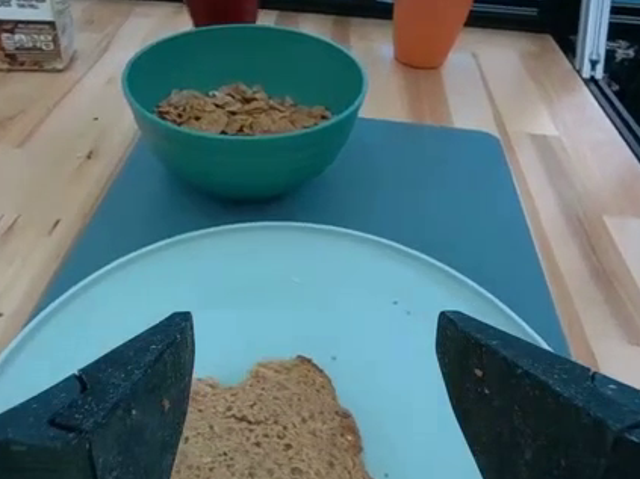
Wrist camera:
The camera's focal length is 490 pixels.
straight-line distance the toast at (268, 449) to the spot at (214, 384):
3.7 centimetres
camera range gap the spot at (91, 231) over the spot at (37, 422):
23.1 centimetres
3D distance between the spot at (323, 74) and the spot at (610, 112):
28.3 centimetres
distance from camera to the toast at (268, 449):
18.7 centimetres
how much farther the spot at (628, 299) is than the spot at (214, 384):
9.2 centimetres
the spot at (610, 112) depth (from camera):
46.7 centimetres
